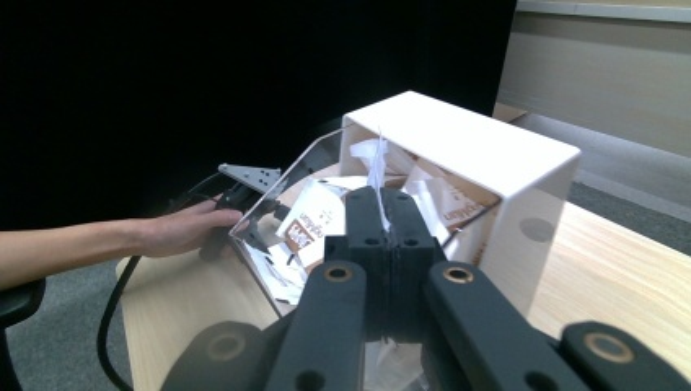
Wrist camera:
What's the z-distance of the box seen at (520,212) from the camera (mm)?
180 millimeters
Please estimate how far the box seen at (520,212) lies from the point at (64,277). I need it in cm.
189.9 centimeters
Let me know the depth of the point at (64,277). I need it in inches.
59.8 inches
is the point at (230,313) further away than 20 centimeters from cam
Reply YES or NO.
YES
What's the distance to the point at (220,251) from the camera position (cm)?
53.2 centimeters
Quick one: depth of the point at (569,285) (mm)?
418 millimeters
